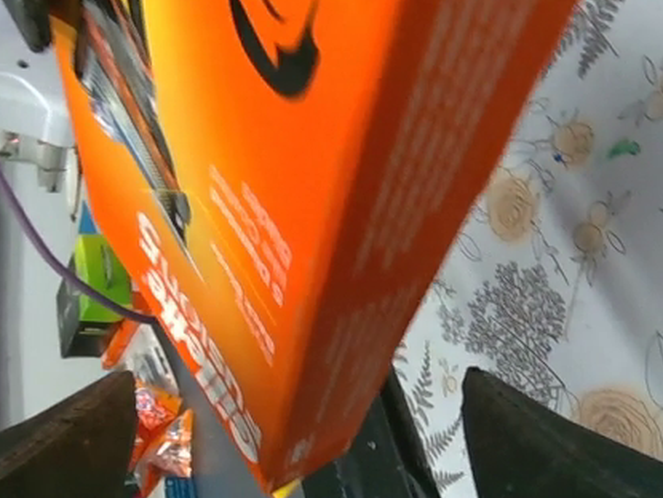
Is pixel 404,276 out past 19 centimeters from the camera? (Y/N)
N

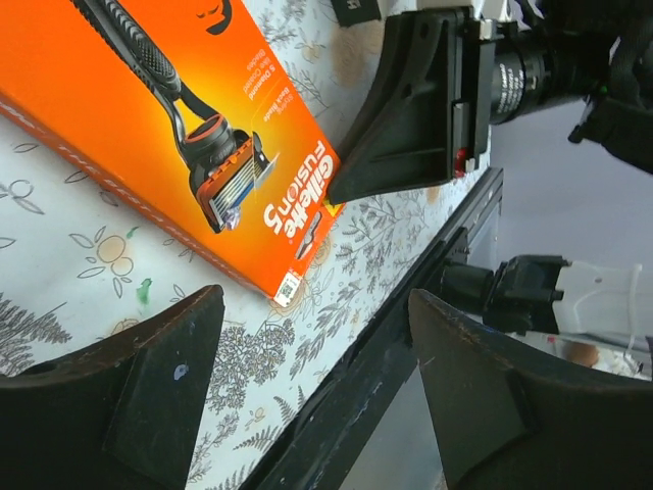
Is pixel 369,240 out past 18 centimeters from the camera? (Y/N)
Y

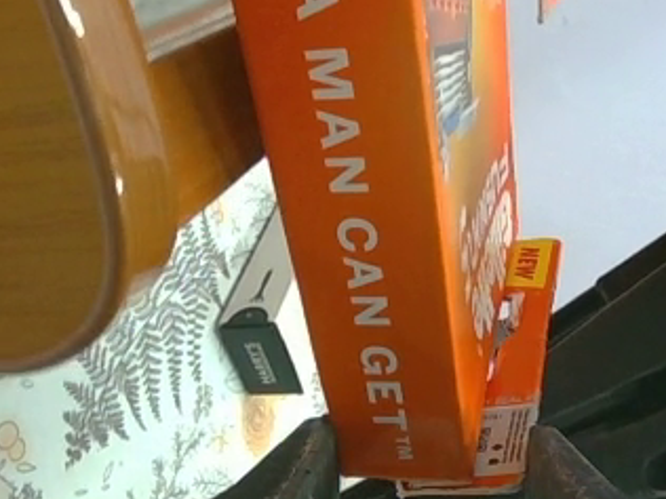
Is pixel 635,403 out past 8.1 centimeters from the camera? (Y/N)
Y

